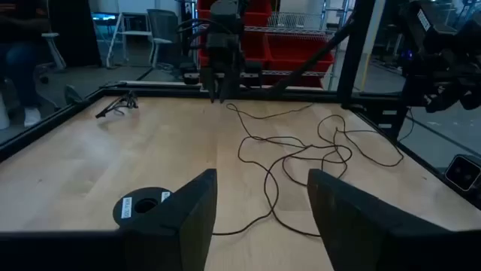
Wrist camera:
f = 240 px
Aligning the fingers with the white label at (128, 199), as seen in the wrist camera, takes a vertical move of 110 mm down.
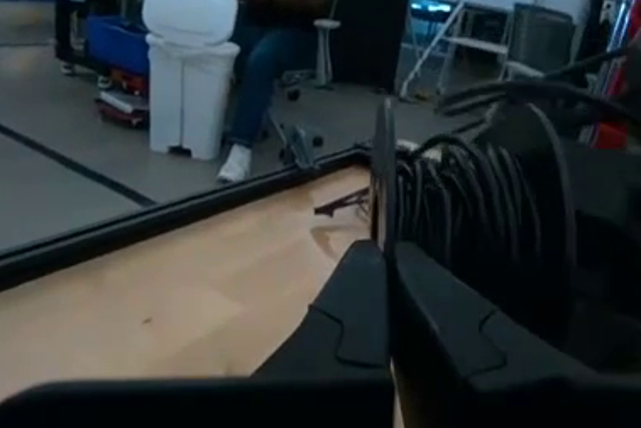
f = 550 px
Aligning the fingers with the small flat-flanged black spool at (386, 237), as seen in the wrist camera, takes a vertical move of 8 mm up.
